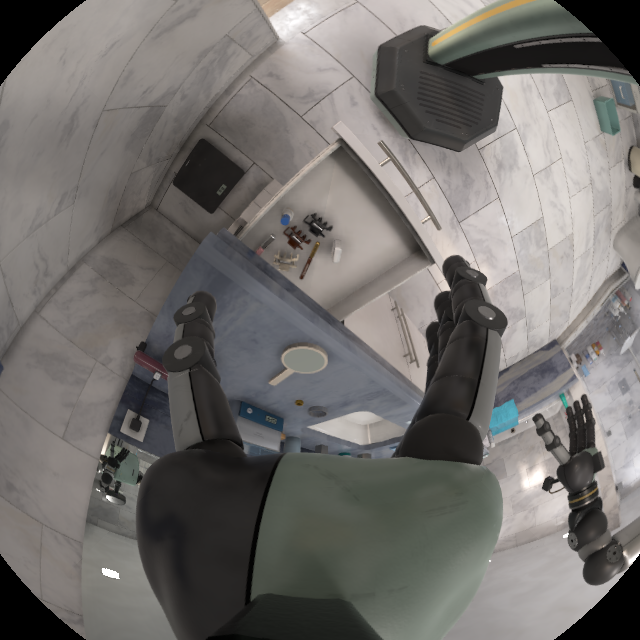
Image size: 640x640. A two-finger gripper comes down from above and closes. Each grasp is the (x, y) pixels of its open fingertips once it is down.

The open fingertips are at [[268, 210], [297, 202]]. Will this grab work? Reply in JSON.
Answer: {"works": false, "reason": "slips"}

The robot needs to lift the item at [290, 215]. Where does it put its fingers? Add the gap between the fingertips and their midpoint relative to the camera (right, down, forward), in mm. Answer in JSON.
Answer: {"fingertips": [[277, 211], [296, 218]], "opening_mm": 44, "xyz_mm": [-70, -224, 475]}

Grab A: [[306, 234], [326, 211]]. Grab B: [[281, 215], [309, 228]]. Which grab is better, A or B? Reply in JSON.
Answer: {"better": "A", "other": "finger_hits_object"}

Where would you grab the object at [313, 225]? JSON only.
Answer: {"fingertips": [[298, 217], [329, 231]]}

